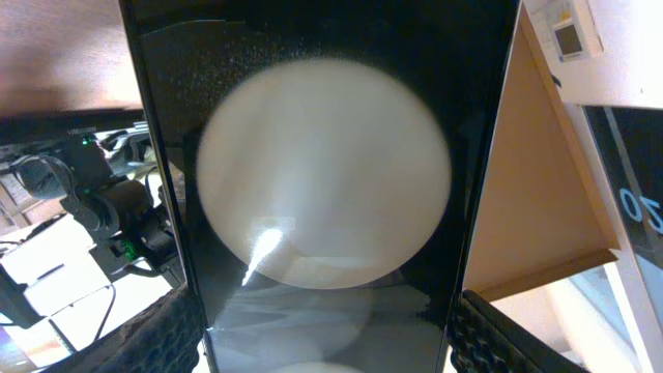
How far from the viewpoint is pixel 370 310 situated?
92mm

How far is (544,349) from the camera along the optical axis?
0.063 metres

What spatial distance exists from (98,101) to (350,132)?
489 millimetres

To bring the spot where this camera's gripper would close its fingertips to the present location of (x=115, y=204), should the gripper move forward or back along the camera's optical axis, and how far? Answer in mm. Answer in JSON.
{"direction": "forward", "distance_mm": 330}

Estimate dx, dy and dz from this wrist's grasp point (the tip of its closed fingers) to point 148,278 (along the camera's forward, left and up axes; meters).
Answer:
(0.370, 0.254, -0.093)

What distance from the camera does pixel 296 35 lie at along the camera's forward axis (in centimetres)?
6.4

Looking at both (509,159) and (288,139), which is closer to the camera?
(288,139)

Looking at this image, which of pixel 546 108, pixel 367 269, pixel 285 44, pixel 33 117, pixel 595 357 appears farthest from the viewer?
pixel 595 357

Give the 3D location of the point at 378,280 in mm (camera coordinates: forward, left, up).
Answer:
(87, -12, -24)

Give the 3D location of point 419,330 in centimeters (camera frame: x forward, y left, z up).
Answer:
(9.5, -2.5, -4.1)

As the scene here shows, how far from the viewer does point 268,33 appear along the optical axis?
6.4 cm

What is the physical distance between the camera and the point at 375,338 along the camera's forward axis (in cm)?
9.6

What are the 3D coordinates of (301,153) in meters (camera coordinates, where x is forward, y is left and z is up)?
(0.074, 0.007, 0.007)

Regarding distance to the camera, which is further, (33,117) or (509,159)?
(509,159)

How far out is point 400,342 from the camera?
0.097 m

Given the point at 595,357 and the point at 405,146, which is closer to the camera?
the point at 405,146

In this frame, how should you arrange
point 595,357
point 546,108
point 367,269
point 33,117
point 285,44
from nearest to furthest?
point 285,44 < point 367,269 < point 33,117 < point 546,108 < point 595,357

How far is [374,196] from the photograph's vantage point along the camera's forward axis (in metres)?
0.077

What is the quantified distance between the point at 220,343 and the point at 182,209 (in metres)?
0.044

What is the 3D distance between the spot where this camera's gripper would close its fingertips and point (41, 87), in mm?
400

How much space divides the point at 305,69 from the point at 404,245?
47mm

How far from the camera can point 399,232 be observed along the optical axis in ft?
0.267

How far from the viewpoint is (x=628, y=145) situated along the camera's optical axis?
2.594 feet

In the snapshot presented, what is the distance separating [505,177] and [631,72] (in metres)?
0.371

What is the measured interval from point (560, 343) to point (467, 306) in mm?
2989

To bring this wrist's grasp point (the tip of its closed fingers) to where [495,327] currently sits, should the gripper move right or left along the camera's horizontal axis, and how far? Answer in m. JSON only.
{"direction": "right", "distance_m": 0.036}
